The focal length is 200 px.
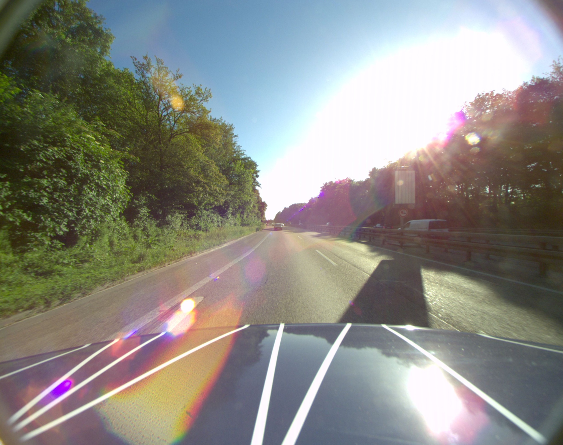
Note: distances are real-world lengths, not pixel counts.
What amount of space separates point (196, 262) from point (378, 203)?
37255 millimetres

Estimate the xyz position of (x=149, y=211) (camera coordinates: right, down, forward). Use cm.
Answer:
(-933, -95, 1386)

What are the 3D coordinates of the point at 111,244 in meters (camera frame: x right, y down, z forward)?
(-8.43, 0.98, 9.72)

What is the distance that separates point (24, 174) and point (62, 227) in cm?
191

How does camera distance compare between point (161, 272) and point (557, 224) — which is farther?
point (557, 224)

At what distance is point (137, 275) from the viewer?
6640 mm

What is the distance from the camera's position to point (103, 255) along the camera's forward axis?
8.05 m

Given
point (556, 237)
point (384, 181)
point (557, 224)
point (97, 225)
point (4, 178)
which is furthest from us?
point (384, 181)

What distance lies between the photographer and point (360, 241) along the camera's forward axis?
15.9m

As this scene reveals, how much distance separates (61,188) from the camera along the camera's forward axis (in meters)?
6.97

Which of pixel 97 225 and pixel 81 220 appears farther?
pixel 97 225

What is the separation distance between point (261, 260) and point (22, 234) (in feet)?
26.8

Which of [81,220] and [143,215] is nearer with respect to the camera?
[81,220]

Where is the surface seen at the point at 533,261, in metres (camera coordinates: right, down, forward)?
(6.42, 0.95, 5.06)

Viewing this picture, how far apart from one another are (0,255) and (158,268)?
13.2 ft

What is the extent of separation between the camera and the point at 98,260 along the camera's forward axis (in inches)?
307

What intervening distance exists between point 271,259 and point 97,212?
7870 millimetres

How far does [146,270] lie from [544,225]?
2940 centimetres

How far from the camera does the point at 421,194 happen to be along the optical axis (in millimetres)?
28679

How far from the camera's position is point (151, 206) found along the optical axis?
41.4 ft

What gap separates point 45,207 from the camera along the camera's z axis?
683cm

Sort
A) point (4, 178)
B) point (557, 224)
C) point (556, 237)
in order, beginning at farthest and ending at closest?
1. point (557, 224)
2. point (556, 237)
3. point (4, 178)

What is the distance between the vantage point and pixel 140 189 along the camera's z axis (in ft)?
46.5
